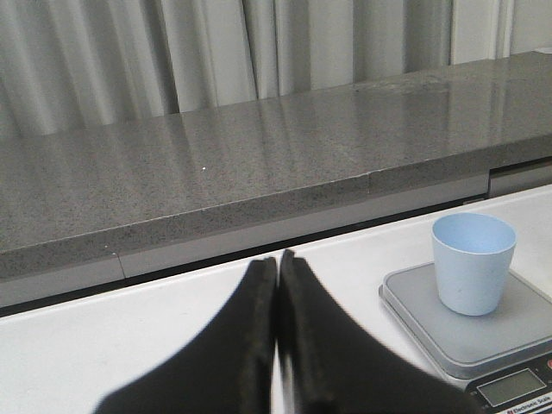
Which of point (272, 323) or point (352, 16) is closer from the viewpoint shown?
point (272, 323)

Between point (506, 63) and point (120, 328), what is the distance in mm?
1201

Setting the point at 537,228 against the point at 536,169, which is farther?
the point at 536,169

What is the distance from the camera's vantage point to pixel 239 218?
601 millimetres

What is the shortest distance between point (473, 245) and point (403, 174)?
0.221 meters

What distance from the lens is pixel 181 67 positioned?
3.608 feet

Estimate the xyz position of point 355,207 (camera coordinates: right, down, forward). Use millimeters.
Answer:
(122, 30, 655)

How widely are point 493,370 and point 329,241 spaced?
295 mm

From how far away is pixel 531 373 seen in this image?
37.9cm

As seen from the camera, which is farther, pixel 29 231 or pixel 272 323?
pixel 29 231

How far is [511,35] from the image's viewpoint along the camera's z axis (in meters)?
1.268

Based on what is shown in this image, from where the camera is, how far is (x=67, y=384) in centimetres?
45.5

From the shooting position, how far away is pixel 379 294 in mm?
497

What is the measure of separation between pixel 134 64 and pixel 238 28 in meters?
0.280

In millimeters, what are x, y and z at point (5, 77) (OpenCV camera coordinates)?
(-649, -265, 1020)

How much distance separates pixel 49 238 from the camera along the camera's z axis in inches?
21.89

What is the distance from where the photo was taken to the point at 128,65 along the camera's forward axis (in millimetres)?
1089

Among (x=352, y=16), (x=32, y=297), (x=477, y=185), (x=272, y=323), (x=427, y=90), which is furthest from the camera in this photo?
(x=352, y=16)

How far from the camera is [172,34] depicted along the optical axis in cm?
106.2

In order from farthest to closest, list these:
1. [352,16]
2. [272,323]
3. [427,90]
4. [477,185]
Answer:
[352,16] > [427,90] > [477,185] > [272,323]

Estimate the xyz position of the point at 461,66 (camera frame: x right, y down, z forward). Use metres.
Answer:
(0.532, -0.349, 1.230)

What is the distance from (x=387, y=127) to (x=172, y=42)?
0.596m
